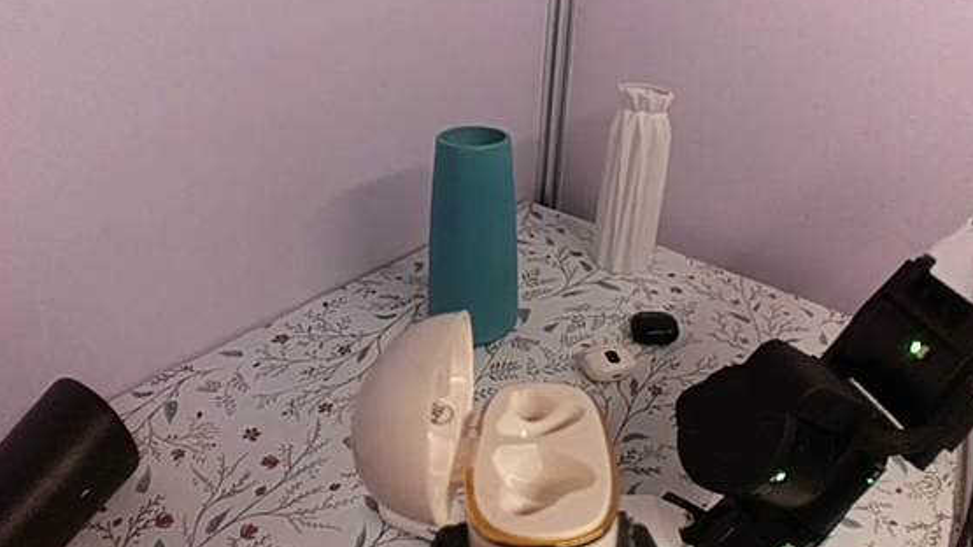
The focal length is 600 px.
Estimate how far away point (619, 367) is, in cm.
57.6
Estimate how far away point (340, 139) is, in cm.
63.6
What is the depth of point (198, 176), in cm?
50.3
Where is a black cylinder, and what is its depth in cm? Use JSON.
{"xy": [67, 456], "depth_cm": 32.0}
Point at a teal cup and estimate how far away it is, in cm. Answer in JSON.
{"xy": [472, 221], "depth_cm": 55.9}
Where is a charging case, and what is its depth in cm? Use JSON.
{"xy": [532, 456], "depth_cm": 8.2}
